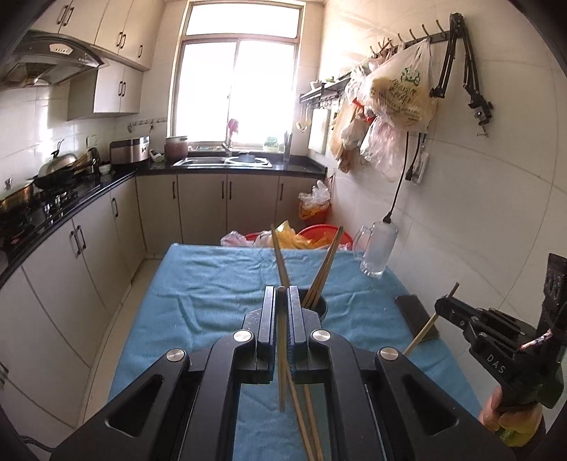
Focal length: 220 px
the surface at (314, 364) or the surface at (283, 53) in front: The surface at (314, 364)
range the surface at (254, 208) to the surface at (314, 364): 5.1 ft
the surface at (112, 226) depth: 3.5 ft
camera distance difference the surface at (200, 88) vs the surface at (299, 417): 4.5 ft
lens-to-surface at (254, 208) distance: 5.2 ft
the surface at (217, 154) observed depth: 6.0 ft
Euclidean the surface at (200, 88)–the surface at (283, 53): 2.8 ft
